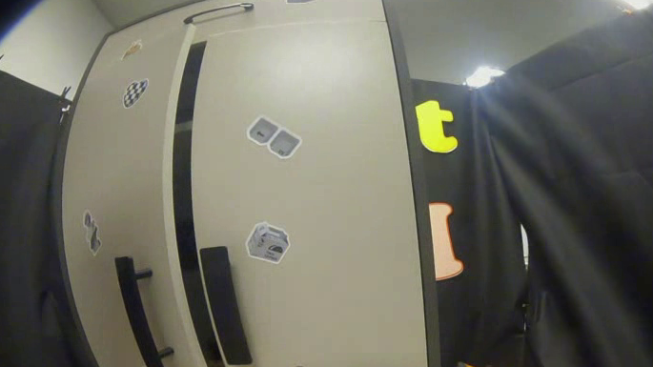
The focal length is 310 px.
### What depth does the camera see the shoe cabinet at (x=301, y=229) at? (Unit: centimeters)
28.3 centimetres

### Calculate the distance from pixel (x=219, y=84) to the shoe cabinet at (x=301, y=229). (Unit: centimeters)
19.7 centimetres

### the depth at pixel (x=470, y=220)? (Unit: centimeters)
107.6 centimetres

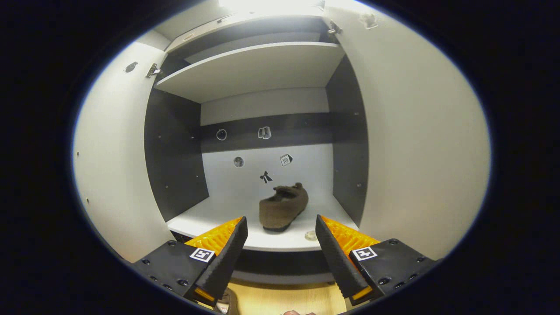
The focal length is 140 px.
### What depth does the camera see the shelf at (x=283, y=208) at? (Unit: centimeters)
28.3 centimetres

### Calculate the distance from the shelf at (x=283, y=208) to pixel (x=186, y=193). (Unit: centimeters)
35.3 centimetres

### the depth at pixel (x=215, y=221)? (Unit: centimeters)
32.9 centimetres

